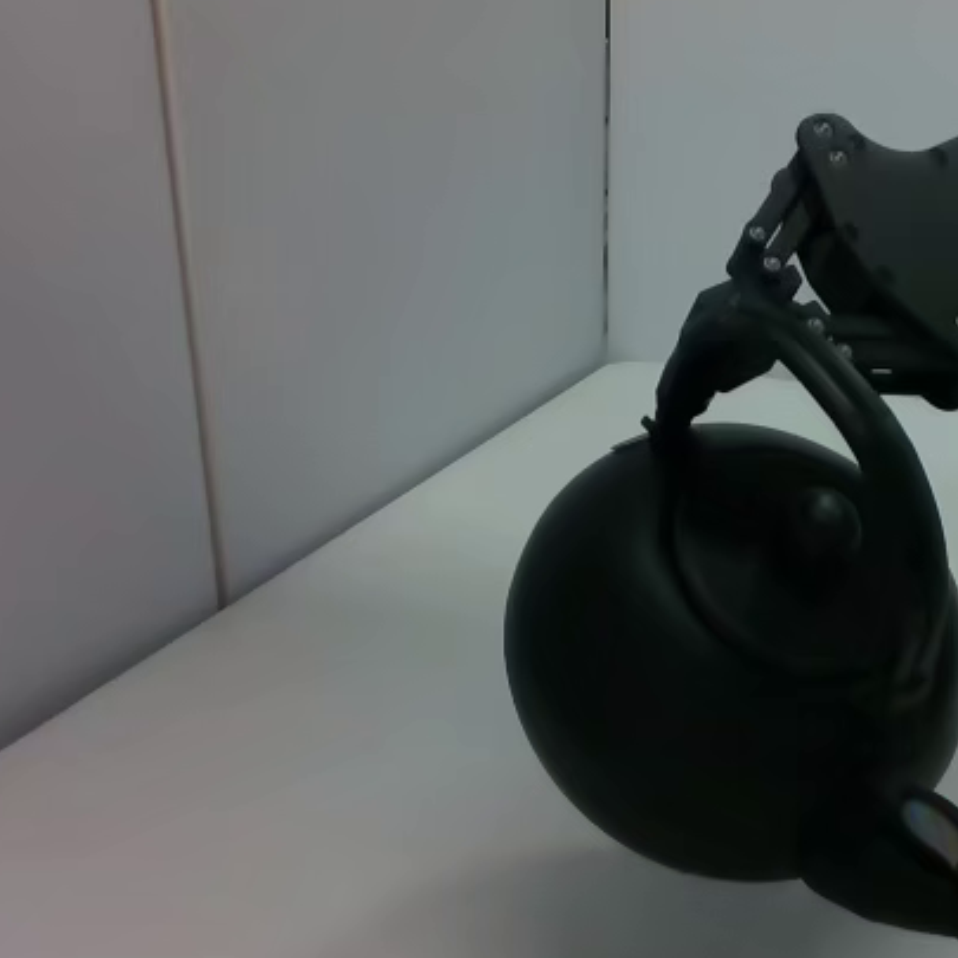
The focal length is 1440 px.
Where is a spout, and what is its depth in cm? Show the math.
Pixel: (902, 862)
Opposite edges: (913, 927), (955, 807)
Apparent size = √((955 − 913)² + (927 − 807)²) = 127 px
Real size ≈ 3.1 cm
Distance = focal length × real size / apparent size = 1440 × 3.1 / 127 = 35.1 cm
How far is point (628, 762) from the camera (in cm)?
35.7
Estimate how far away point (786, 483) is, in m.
0.365
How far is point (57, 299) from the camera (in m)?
0.515
